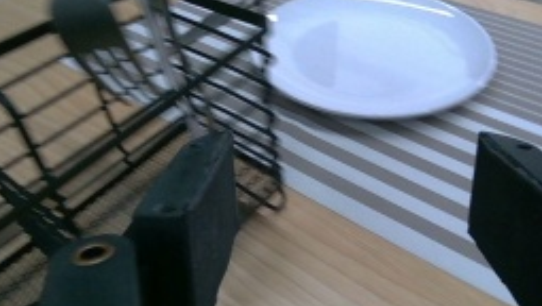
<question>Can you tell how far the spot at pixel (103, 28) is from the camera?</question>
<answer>~21.4 cm</answer>
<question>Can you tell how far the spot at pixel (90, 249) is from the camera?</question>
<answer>~7.1 cm</answer>
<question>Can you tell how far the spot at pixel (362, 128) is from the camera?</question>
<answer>~32.6 cm</answer>
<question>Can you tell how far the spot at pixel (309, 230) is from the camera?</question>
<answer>~26.9 cm</answer>
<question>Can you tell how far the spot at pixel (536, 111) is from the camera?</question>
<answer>~32.5 cm</answer>
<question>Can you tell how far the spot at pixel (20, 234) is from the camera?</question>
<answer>~28.5 cm</answer>
